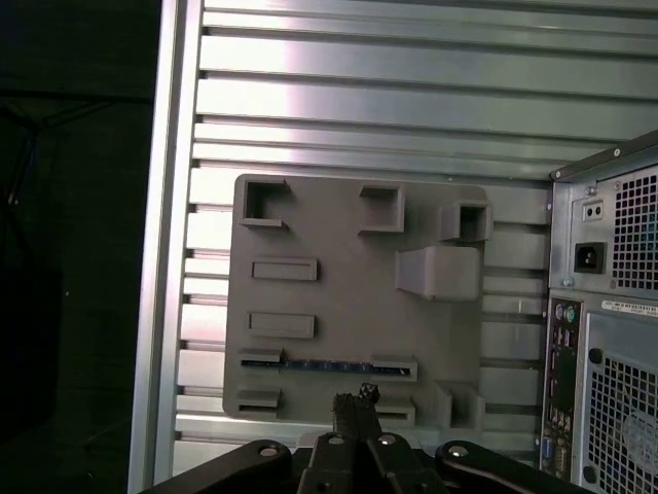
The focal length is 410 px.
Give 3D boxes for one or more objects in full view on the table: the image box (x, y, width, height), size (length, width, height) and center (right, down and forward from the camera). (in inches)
gray plastic board: [223, 175, 268, 253], [8.5, 8.0, 5.7], [0.9, 1.7, 11.1] in

